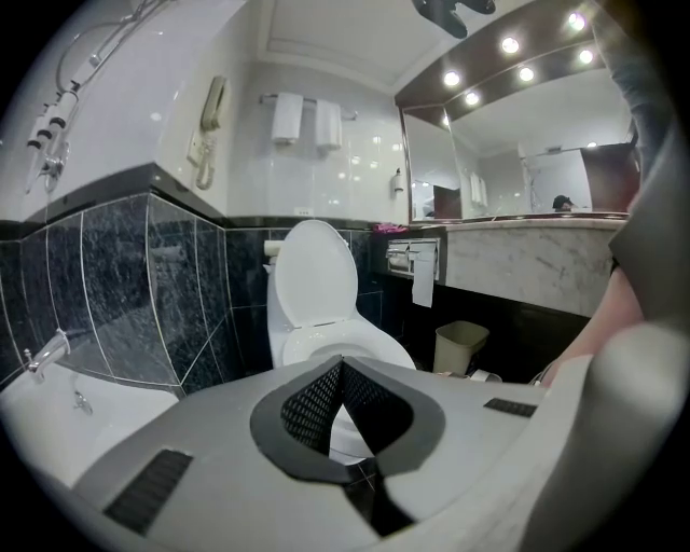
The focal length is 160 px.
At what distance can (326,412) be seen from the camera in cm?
7.9

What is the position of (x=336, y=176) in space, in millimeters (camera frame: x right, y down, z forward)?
(-41, -586, 885)

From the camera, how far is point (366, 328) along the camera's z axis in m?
0.61

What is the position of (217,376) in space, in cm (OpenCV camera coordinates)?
(-44.0, 35.7, 42.6)

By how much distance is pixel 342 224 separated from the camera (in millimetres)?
940

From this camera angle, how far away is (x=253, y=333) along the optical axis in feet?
2.68

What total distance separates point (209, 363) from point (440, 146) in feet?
6.28

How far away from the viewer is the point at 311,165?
2.676ft

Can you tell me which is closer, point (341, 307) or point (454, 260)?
point (454, 260)

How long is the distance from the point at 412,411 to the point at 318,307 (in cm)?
63.8

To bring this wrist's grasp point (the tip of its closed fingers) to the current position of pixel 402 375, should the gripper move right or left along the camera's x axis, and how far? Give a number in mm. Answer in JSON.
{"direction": "right", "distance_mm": 23}

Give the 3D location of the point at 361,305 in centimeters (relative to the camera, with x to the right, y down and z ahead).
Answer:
(11.9, 20.8, 106.8)

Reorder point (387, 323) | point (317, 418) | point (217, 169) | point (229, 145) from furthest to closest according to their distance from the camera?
point (387, 323) > point (229, 145) > point (217, 169) > point (317, 418)

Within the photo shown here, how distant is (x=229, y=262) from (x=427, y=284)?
3.069 feet

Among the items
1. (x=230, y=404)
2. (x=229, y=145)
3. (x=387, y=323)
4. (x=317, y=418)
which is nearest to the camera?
(x=230, y=404)

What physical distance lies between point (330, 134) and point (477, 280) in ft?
3.22

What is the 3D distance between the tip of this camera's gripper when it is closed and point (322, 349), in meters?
0.50

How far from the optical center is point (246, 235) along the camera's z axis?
744mm

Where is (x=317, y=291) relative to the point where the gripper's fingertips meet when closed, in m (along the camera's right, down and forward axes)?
(-0.119, 0.019, 0.568)

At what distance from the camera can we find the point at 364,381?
78mm

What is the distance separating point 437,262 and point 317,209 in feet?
2.19

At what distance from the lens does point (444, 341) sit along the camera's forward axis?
2.192 feet

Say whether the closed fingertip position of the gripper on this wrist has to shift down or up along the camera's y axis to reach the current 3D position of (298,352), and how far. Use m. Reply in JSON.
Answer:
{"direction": "down", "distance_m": 0.188}

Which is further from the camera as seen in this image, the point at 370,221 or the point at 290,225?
the point at 370,221

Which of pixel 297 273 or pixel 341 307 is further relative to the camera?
pixel 341 307

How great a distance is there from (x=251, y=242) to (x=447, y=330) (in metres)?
1.15

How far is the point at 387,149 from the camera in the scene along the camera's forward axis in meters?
0.99
